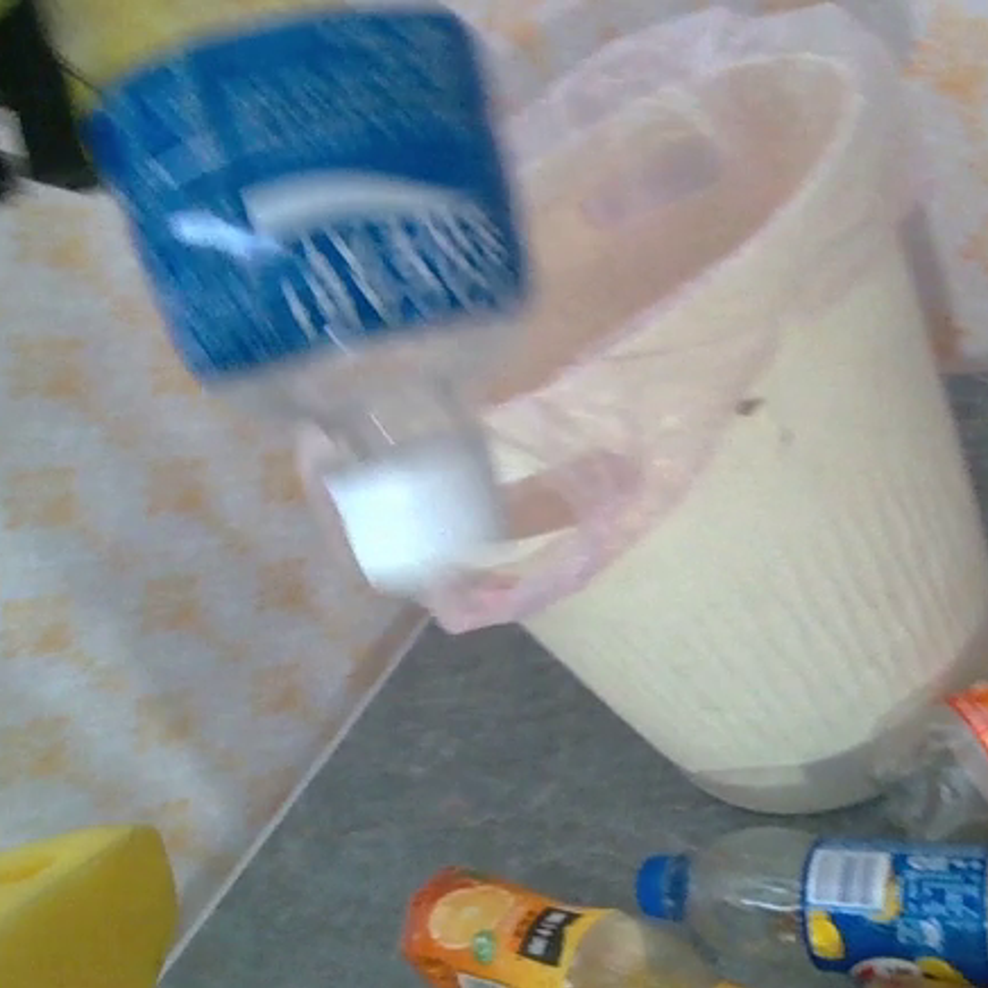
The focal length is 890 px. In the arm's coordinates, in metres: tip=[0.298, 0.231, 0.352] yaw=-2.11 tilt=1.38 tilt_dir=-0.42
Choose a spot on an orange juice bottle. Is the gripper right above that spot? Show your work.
Orange juice bottle: pixel (533, 961)
Going straight down, the gripper lands: below the picture
Gap right in the picture ≈ -0.203 m
Gap up in the picture ≈ 0.150 m
Picture right, in the arm's axes = (cos(yaw), sin(yaw)) = (cos(-2.11), sin(-2.11)) = (-0.513, -0.858)
Picture up, in the arm's axes = (-sin(yaw), cos(yaw)) = (0.858, -0.513)
Move = gap right × picture right + gap up × picture up = -0.203 × (-0.513, -0.858) + 0.150 × (0.858, -0.513) = (0.233, 0.097) m
Goal = tip + move = (0.298, 0.231) + (0.233, 0.097) = (0.531, 0.328) m
Length of the move = √(0.233² + 0.097²) = 0.252 m
Lined up (within 0.02 m)? 0.252 ≥ 0.02, so no
